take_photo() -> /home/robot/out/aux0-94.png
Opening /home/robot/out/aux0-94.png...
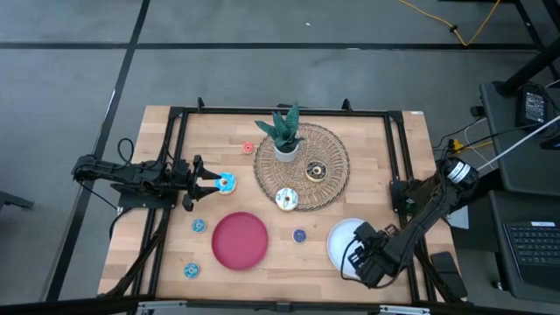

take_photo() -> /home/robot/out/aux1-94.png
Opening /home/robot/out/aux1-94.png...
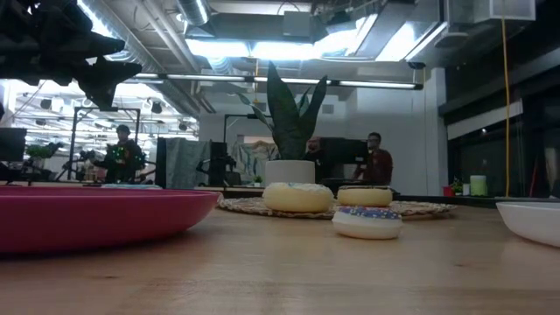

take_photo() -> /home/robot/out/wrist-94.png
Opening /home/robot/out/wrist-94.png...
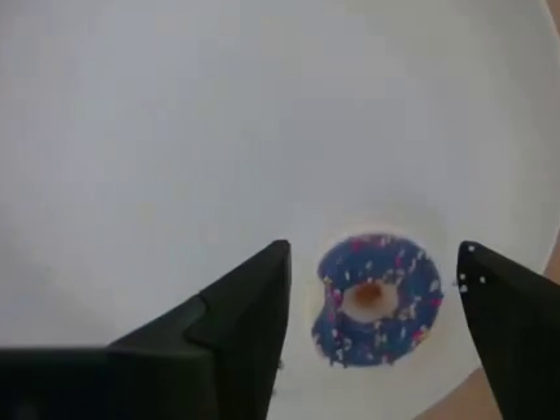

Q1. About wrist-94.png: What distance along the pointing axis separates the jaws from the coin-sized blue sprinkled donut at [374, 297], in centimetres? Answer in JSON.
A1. {"estimate_cm": 2.2}

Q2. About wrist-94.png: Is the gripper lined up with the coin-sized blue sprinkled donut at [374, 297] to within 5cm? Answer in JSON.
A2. {"estimate": true}

